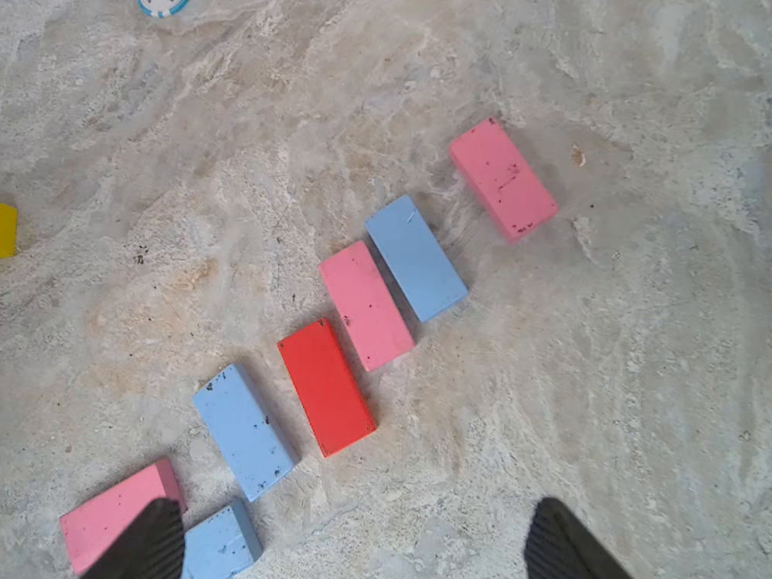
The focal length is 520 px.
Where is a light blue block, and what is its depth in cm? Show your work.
Location: (420, 266)
Opposite edges: (383, 208), (445, 308)
Size in the image = sqrt((445 - 383)**2 + (308 - 208)**2) = 118 px
Actual size ~ 5.9 cm
Depth = focal length * actual size / size in the image = 520 * 5.9 / 118 = 26.0 cm
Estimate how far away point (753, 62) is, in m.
0.281
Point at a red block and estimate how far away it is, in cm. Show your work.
Location: (338, 413)
Opposite edges: (300, 399), (352, 375)
Size in the image = sqrt((352 - 300)**2 + (399 - 375)**2) = 57 px
Actual size ~ 2.9 cm
Depth = focal length * actual size / size in the image = 520 * 2.9 / 57 = 26.5 cm
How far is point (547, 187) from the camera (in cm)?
28.6
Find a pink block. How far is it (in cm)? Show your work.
Location: (349, 272)
Opposite edges: (339, 252), (391, 358)
Size in the image = sqrt((391 - 339)**2 + (358 - 252)**2) = 118 px
Actual size ~ 5.9 cm
Depth = focal length * actual size / size in the image = 520 * 5.9 / 118 = 26.0 cm
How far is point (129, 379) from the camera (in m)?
0.303
